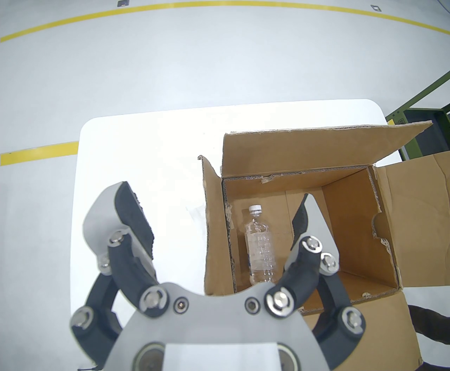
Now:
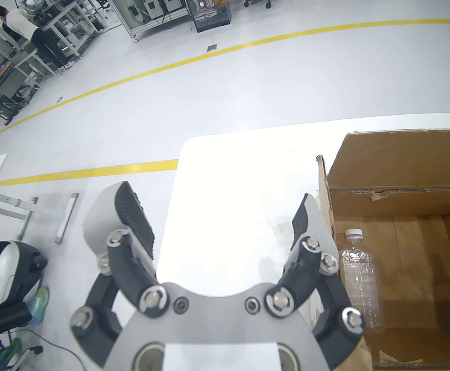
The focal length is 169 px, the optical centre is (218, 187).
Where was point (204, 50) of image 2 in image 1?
[114, 5]
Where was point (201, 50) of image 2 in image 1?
[111, 4]
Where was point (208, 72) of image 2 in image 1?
[119, 32]
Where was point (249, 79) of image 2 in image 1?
[168, 47]
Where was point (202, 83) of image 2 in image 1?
[112, 45]
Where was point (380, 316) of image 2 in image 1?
[276, 272]
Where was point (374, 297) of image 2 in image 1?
[272, 257]
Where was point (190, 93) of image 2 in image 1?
[97, 56]
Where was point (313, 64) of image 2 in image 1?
[233, 39]
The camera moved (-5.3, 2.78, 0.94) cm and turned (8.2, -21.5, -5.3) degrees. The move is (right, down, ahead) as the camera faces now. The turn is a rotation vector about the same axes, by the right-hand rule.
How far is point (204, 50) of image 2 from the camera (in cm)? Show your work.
In image 1: (114, 5)
Lens distortion: too large to triangulate
Depth ~ 195.7 cm
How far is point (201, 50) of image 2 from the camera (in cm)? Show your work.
In image 1: (111, 4)
Lens distortion: too large to triangulate
Depth ~ 197.3 cm
